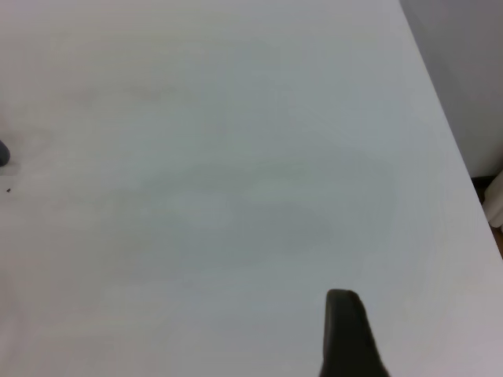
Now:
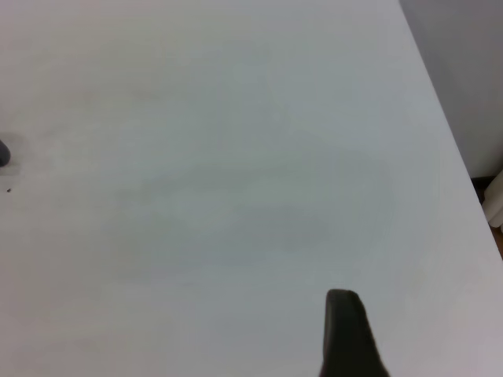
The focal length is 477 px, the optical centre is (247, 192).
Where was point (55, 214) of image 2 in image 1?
[54, 214]
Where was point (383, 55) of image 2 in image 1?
[384, 55]
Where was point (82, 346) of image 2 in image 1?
[81, 347]
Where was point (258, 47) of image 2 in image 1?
[258, 47]
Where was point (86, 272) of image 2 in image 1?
[85, 273]
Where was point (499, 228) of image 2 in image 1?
[499, 228]
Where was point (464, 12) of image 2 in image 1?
[464, 12]
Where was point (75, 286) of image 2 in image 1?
[74, 286]
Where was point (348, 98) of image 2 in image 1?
[348, 98]
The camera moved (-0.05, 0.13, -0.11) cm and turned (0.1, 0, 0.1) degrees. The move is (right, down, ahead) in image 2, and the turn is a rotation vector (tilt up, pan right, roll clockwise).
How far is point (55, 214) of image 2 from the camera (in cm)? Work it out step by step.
In image 1: (54, 214)
Lens distortion: small
With the camera's turn undone = (54, 214) rotated by (-0.1, 0, -0.1) degrees = (54, 215)
Shift in x = 54 - 55 = -1 px, too small to triangulate
Estimated depth ≈ 51.9 cm
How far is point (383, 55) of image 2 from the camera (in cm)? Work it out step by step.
In image 1: (384, 55)
Lens distortion: small
With the camera's turn undone = (384, 55) rotated by (-0.1, 0, -0.1) degrees = (384, 56)
Shift in x = 384 - 383 = 1 px, too small to triangulate
Estimated depth ≈ 63.3 cm
